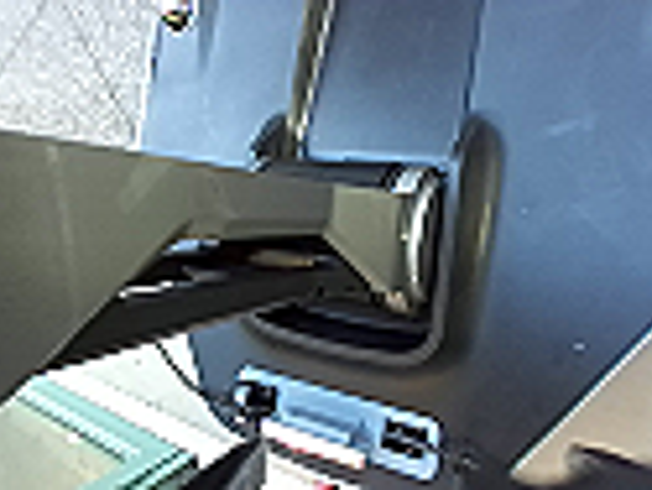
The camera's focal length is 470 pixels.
Determine whether point (247, 435) is positioned farther from the camera than point (91, 91). -> nope
depth from camera for point (127, 169)
Report lengths in millimetres. A rough figure will do. Number only. -> 165
Is point (39, 39) less than 900 millimeters away from where the picture was taken? -> nope
How far into the scene is point (581, 101), counting from the camera? Report lengths in millimetres. A rough figure will do. Number only. -> 370
How far does point (571, 320) lie from the point of view of this shot? Report lengths in millimetres. A rough figure will do. Number only. -> 365
